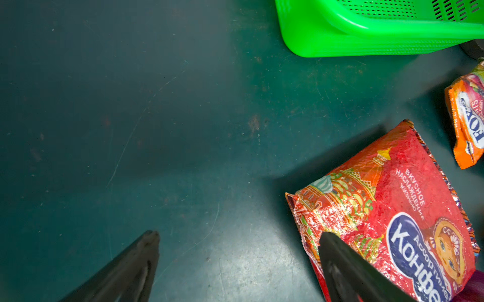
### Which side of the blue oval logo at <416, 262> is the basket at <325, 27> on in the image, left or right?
Left

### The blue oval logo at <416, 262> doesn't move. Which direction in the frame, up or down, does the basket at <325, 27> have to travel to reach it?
Down

